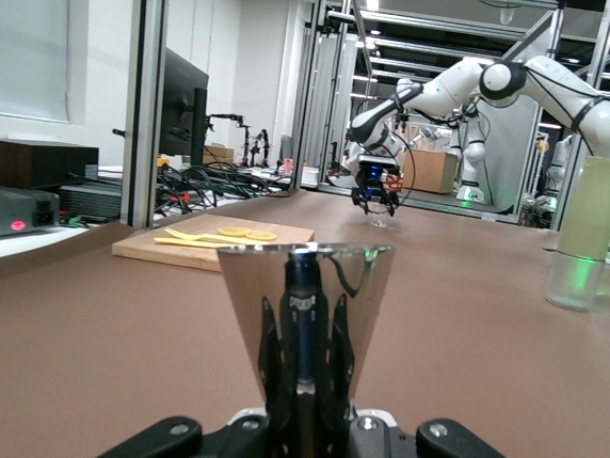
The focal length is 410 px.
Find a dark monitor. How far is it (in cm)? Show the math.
Location: (186, 82)
Edges: (181, 154), (188, 61)
Span in the image = sqrt((188 - 181)**2 + (154 - 61)**2) = 93 px
Physical span ~ 31.3 cm
Distance = focal length * physical span / span in the image = 410 * 31.3 / 93 = 138.0 cm
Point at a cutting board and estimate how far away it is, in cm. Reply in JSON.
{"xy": [139, 248], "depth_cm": 56.2}
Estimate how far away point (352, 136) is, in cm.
128.0
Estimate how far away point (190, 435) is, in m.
0.112
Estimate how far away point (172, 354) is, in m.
0.337
